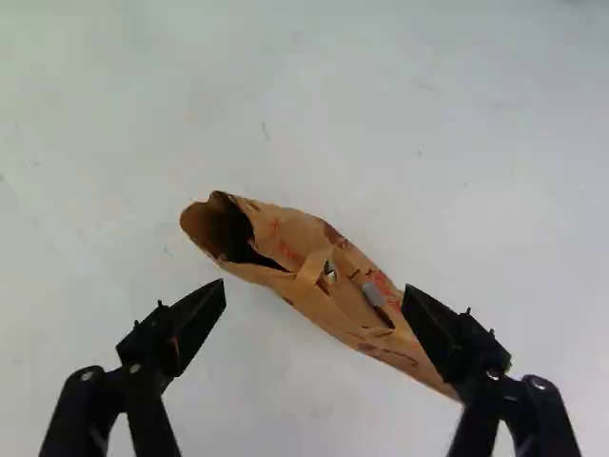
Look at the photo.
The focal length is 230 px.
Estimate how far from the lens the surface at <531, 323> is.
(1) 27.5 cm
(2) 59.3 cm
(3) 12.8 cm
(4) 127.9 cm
2
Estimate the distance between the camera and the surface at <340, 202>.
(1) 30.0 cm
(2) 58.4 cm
2
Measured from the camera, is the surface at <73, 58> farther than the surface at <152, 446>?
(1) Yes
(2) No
1
